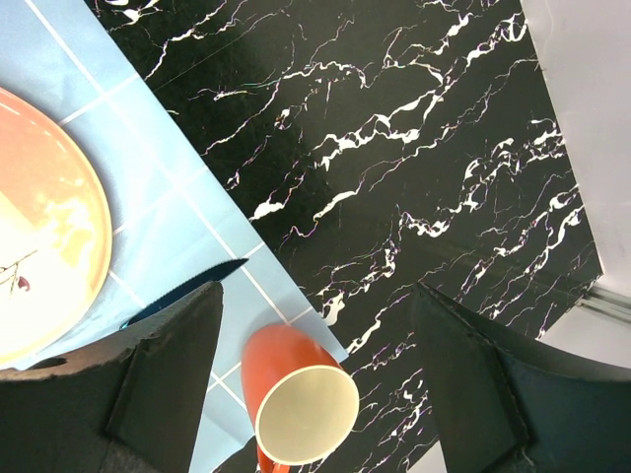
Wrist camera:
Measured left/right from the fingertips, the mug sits 1.4 cm left.
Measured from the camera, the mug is 32.9 cm away.
